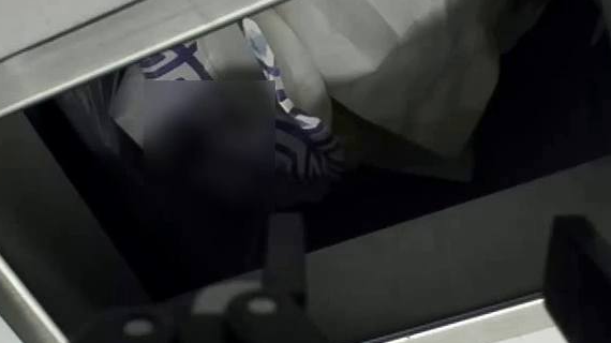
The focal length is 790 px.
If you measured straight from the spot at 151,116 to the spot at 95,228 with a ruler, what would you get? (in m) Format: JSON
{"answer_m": 0.119}

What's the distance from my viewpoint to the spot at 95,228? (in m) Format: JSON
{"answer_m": 0.395}

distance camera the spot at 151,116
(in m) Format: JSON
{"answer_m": 0.495}

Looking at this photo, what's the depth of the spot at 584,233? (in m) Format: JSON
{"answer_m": 0.154}

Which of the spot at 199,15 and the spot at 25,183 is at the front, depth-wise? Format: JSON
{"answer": "spot at 199,15"}

